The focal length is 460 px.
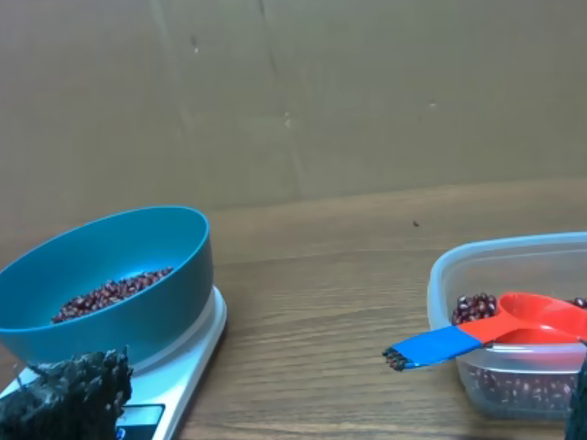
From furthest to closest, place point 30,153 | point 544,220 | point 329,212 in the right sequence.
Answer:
point 30,153, point 329,212, point 544,220

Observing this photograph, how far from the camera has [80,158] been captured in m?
0.717

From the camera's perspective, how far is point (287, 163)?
64.4 cm

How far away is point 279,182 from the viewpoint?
65.9 centimetres

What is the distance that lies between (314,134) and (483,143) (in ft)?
0.728

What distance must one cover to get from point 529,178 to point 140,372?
0.497 meters

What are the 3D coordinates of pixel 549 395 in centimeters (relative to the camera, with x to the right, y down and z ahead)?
(14.6, 10.1, 24.9)

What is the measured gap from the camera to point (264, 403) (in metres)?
0.341

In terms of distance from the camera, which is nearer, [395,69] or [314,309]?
[314,309]

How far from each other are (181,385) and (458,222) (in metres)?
0.332

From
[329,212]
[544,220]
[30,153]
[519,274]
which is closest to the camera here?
[519,274]

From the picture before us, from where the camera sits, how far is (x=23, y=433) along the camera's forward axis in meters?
0.073

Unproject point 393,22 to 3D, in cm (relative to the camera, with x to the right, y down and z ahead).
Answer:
(11.9, -23.5, 53.0)

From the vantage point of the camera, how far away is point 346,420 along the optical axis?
12.19 inches

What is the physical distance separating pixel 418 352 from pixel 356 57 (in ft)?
1.405

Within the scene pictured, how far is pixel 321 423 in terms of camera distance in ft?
1.026

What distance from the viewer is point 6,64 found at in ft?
2.218

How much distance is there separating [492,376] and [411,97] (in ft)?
1.301

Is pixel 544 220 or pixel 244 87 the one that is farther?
pixel 244 87

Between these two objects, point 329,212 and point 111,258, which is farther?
point 329,212

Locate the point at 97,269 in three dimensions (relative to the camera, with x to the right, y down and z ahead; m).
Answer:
(-0.175, 0.045, 0.445)

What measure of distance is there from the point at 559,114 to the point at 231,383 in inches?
18.92

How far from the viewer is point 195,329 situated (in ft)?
1.235
